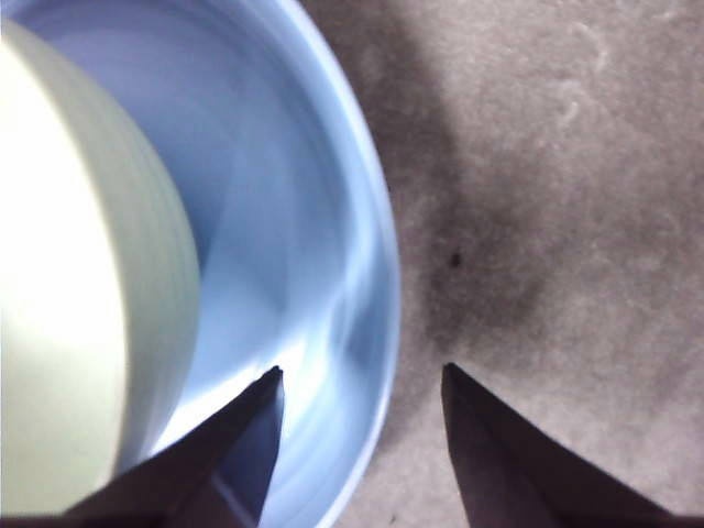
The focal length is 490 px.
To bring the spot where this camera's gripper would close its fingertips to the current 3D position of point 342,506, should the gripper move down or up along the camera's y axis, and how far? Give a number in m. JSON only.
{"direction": "down", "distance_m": 0.031}

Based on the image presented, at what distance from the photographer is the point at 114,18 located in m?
0.14

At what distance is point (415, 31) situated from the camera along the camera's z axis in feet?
0.41

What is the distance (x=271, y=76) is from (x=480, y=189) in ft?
0.20

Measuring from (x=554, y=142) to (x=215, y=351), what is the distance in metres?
0.11

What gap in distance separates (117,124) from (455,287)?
0.09 m

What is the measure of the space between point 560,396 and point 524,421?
0.04m

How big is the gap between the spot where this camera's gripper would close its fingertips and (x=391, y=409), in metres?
0.02

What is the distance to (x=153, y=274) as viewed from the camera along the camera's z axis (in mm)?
87

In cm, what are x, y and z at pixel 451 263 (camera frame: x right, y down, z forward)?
(2.4, 0.0, 13.0)

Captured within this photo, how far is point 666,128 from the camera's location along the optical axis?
112mm

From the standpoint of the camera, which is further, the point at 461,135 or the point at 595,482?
the point at 461,135

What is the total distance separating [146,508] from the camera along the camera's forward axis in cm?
6.8

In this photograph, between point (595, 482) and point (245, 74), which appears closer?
point (595, 482)

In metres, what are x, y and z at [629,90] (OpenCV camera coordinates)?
(0.061, -0.039, 0.113)

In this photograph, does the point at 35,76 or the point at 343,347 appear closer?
the point at 35,76

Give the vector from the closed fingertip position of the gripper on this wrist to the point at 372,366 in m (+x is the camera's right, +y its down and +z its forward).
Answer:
(0.002, -0.003, 0.002)

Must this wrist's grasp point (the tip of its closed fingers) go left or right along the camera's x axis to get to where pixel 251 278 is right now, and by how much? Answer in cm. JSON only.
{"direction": "left", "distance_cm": 3.3}

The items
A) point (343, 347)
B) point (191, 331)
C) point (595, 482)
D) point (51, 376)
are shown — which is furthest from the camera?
point (51, 376)

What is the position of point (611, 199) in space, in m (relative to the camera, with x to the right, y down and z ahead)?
(0.059, -0.015, 0.117)

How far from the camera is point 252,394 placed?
0.10 meters

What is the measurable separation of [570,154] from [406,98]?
42 mm

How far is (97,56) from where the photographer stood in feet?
0.49

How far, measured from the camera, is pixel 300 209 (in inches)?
5.39

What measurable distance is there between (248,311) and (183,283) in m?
0.04

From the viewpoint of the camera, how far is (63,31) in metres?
0.15

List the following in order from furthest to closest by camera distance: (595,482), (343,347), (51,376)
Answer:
(51,376) → (343,347) → (595,482)
